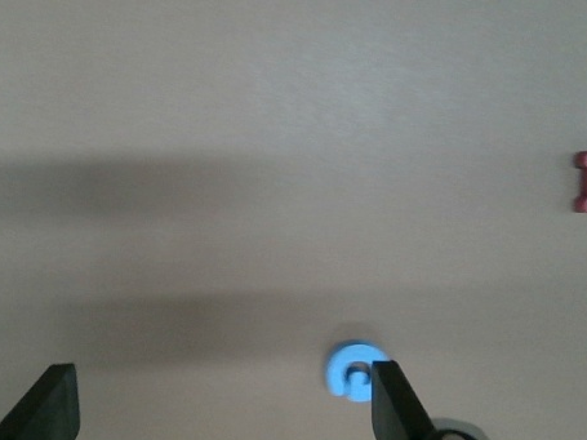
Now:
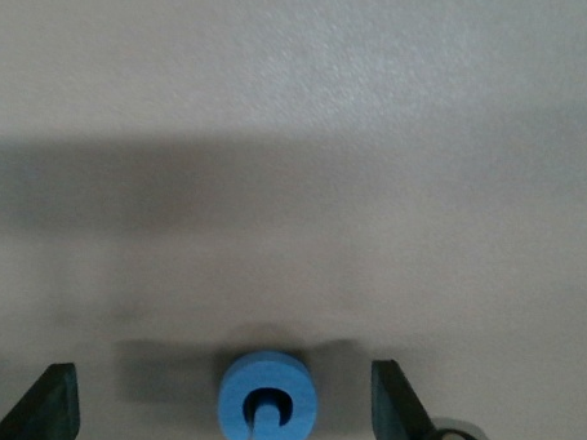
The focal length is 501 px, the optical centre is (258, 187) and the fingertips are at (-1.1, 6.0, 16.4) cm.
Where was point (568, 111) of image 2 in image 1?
[535, 195]
